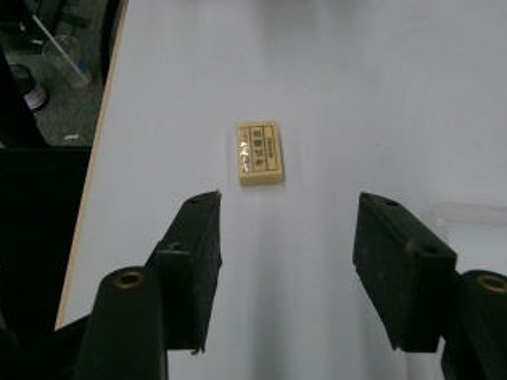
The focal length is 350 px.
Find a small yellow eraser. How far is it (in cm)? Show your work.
Location: (259, 160)
Edges: (256, 123), (261, 184)
Size in pixels = sqrt((261 - 256)**2 + (184 - 123)**2) = 61 px
Physical size ~ 3.4 cm
Depth = focal length * physical size / size in pixels = 350 * 3.4 / 61 = 19.5 cm
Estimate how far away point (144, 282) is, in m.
0.068
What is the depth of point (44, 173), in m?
0.352
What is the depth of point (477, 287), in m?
0.066
